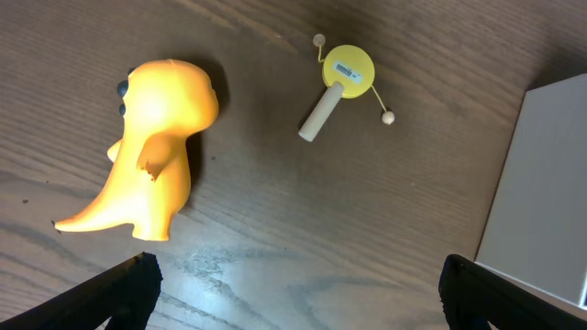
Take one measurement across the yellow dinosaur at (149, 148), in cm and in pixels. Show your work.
True size ≈ 13.1 cm
Endpoints: (114, 226), (189, 63)
Size in pixels = sqrt((189 - 114)^2 + (226 - 63)^2) = 179 px
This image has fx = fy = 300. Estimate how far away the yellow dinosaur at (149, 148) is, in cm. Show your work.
Depth = focal length * true size / size in pixels = 300 * 13.1 / 179 = 22.0 cm
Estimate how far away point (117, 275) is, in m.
0.080
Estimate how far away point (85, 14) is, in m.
0.266
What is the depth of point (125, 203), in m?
0.210
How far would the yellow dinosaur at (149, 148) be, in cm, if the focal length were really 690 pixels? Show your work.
Depth = focal length * true size / size in pixels = 690 * 13.1 / 179 = 50.5 cm
